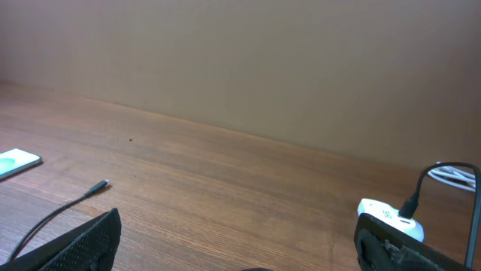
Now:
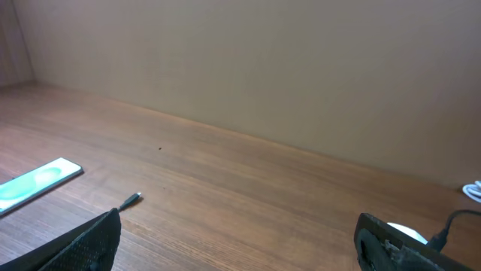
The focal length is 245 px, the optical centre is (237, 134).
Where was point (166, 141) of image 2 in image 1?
[137, 134]
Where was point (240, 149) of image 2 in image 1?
[216, 140]
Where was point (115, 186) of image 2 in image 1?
[79, 175]
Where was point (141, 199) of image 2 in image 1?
[109, 186]
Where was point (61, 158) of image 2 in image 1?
[16, 149]
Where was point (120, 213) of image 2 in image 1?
[85, 200]
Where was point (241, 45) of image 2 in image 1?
[215, 36]
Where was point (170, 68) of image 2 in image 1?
[142, 60]
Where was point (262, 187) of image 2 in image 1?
[239, 173]
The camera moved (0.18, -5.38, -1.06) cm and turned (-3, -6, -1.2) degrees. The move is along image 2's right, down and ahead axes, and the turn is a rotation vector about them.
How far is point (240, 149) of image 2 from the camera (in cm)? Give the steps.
Same point in image 1: (216, 140)
Lens distortion: small
Corrected for the turn = (216, 140) rotated by (3, 6, 1.2) degrees = (242, 127)
Parallax in y = 127 − 149 = -22 px
Pixels from centre = 127 − 134 = -7 px
Depth = (focal length × move down − pixels from centre × move ahead) ÷ parallax = (245 × (-5.38) − (-7) × (-1.06)) ÷ (-22) = (-1318.1 − 7.42) ÷ (-22) = -1325.52 ÷ (-22) = 60.3 cm
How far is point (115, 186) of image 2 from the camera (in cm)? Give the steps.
Same point in image 1: (79, 175)
Lens distortion: small
Corrected for the turn = (79, 175) rotated by (3, 6, 1.2) degrees = (113, 157)
Parallax in y = 157 − 186 = -29 px
Pixels from centre = 157 − 134 = 23 px
Depth = (focal length × move down − pixels from centre × move ahead) ÷ parallax = (245 × (-5.38) − 23 × (-1.06)) ÷ (-29) = (-1318.1 − (-24.38)) ÷ (-29) = -1293.72 ÷ (-29) = 44.6 cm
